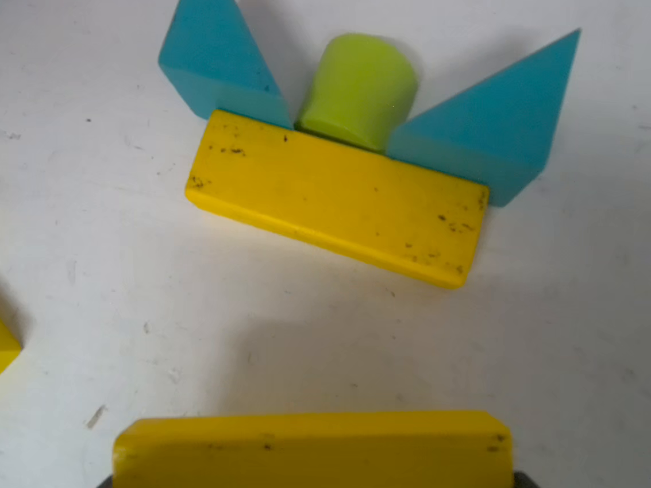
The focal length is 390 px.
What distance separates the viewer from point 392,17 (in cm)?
14.9

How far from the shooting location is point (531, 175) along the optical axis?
0.353 feet

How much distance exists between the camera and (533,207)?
130 millimetres

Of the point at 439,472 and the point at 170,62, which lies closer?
the point at 439,472

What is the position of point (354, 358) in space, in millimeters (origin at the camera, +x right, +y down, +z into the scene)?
(9, 35, 123)

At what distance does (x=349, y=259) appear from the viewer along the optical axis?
13.0cm

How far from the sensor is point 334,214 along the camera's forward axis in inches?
4.65

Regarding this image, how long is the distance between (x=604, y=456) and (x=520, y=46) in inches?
5.06

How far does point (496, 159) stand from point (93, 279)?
0.442 ft

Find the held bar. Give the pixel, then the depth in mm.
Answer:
(310,471), 82 mm

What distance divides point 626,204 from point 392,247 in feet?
0.264

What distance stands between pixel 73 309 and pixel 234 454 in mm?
88

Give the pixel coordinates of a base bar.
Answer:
(336, 198)

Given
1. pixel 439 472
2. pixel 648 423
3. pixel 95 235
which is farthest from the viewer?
pixel 95 235

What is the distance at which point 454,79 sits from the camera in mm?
142

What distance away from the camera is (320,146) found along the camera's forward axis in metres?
0.123

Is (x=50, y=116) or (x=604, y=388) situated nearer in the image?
(x=604, y=388)

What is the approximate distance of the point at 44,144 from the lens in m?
0.147

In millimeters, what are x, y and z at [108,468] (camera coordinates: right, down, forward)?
(-72, 69, 121)
